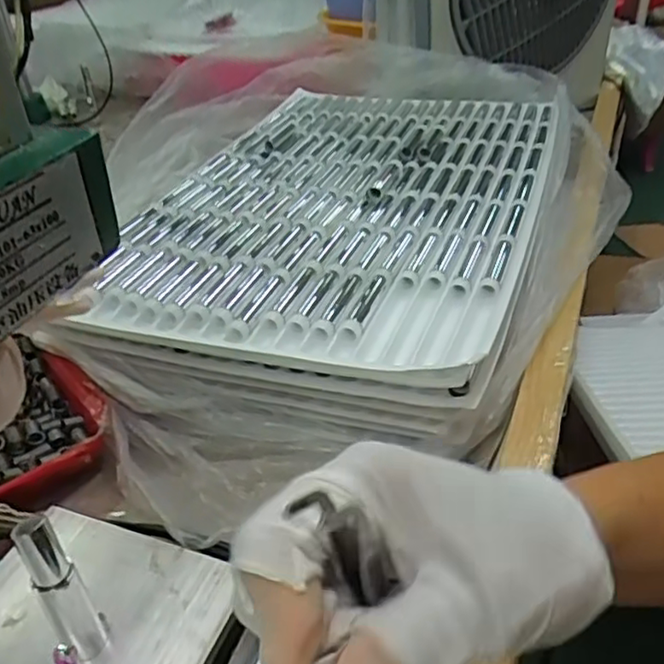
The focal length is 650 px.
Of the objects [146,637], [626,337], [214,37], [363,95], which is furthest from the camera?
[214,37]

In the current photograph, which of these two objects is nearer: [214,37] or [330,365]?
[330,365]

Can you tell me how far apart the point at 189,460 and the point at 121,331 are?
0.095 metres

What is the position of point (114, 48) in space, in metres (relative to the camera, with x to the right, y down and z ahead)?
(-0.389, -0.509, 1.164)

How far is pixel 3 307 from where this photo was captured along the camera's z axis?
159mm

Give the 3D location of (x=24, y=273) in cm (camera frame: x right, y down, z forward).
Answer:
(-7.7, -1.5, 16.3)

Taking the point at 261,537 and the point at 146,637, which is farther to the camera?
the point at 146,637

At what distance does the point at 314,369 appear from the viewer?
1.263 ft

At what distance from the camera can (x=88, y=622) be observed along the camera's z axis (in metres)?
0.277

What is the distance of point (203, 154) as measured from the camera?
2.635 ft

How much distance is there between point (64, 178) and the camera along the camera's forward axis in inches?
6.69

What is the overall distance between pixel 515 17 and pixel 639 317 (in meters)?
0.516

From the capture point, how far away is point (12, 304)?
0.161m

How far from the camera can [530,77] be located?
725 millimetres

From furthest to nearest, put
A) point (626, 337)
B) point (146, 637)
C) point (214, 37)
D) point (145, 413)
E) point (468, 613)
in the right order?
point (214, 37) > point (626, 337) > point (145, 413) > point (146, 637) > point (468, 613)

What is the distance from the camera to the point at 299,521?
0.169 m

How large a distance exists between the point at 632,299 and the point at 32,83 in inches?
42.14

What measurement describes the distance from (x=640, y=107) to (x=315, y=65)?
20.63 inches

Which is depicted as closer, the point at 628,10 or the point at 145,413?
the point at 145,413

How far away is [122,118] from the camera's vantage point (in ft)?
3.605

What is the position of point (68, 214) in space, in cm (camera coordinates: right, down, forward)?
(-7.0, -3.1, 17.4)

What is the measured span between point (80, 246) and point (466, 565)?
5.35 inches

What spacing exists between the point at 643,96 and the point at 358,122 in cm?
54.8
